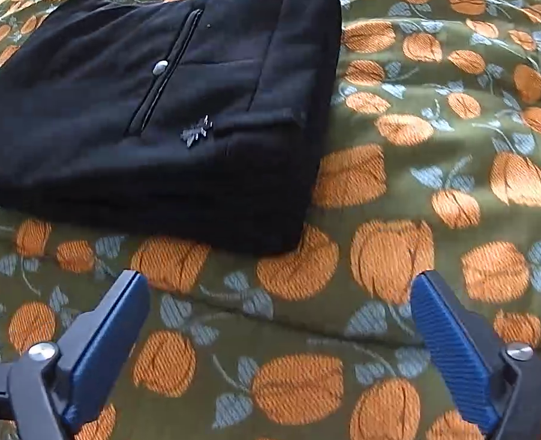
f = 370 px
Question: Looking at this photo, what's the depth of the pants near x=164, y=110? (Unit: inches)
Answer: 8.2 inches.

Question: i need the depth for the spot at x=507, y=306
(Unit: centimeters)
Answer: 17.0 centimeters.

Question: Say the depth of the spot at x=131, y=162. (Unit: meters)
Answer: 0.193 meters.

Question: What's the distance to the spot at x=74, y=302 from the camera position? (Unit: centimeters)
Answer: 20.0 centimeters.

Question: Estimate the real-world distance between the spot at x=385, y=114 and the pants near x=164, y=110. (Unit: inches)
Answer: 6.0 inches.

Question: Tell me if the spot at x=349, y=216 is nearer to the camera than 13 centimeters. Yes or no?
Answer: No.

